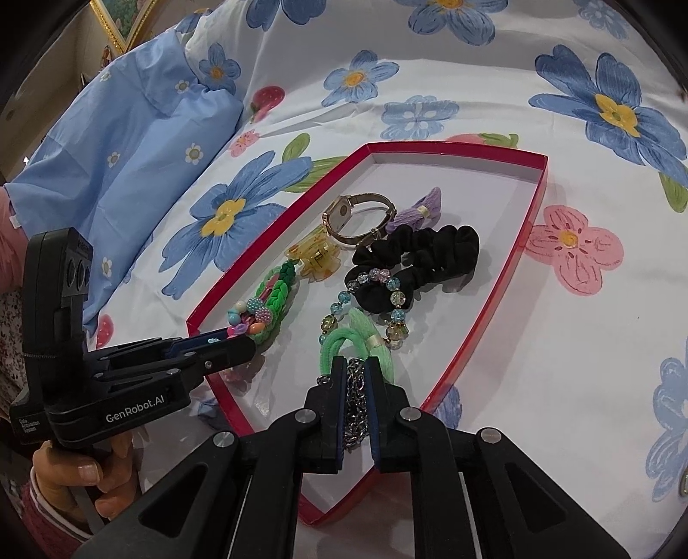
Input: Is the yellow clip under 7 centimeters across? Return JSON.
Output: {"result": true}
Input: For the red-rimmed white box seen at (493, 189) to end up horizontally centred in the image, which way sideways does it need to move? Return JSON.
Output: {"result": "left"}
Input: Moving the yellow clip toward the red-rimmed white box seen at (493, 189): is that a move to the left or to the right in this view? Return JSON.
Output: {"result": "right"}
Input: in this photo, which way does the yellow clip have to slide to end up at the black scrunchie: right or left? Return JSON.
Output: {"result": "right"}
